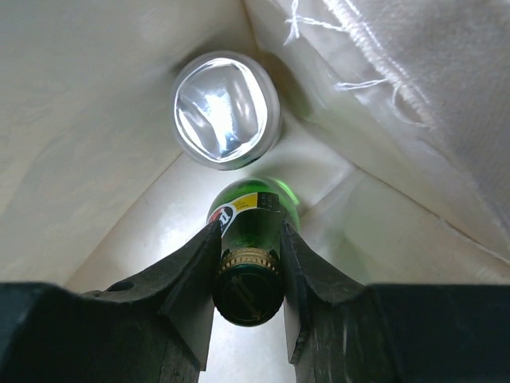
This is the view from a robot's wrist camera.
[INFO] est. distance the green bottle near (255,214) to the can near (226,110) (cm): 5.1
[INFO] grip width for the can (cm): 5.1
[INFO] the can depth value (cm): 14.6
